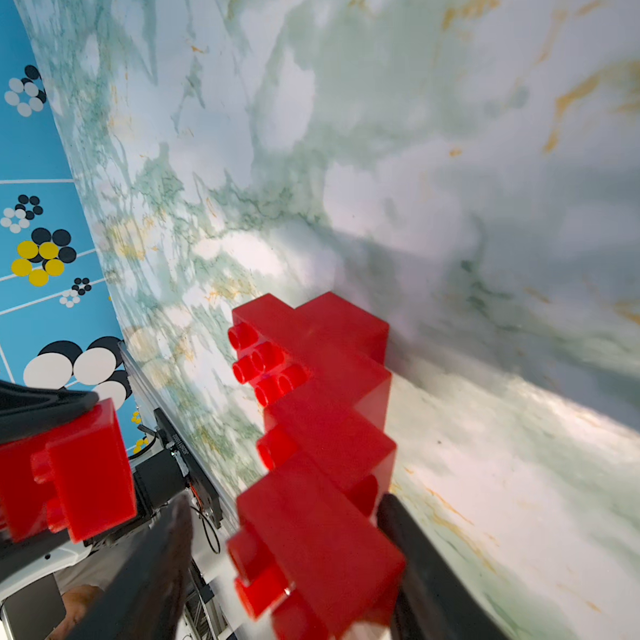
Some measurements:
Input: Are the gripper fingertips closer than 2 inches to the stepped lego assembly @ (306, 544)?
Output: Yes.
